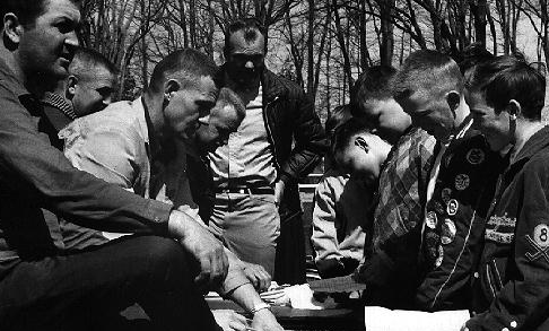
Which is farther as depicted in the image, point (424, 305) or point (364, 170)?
point (364, 170)

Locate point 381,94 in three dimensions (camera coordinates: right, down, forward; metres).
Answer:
(0.55, -0.37, 5.03)

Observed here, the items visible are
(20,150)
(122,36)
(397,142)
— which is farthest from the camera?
(122,36)

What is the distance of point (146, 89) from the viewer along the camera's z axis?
434 centimetres

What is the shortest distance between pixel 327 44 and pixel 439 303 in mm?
25448

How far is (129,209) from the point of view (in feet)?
9.49

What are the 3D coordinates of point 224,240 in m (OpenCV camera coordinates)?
(-0.34, 0.50, 6.59)

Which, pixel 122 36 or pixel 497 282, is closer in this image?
pixel 497 282

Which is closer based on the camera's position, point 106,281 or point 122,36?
point 106,281

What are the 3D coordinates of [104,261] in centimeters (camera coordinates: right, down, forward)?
(-50, 28, 288)

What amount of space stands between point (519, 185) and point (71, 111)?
109 inches

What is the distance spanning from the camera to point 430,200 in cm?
383

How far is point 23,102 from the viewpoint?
3128 millimetres

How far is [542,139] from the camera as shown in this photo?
137 inches

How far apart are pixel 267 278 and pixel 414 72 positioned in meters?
1.06

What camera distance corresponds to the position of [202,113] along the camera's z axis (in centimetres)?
442

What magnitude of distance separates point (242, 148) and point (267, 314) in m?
3.16

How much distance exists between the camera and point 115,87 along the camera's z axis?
6.84m

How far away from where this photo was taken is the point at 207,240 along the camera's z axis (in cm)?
296

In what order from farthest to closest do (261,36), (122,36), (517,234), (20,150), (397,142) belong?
(122,36) → (261,36) → (397,142) → (517,234) → (20,150)

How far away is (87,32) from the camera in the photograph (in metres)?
22.6

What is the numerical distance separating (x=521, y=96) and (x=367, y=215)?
5.26ft

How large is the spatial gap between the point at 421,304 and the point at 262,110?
305 cm
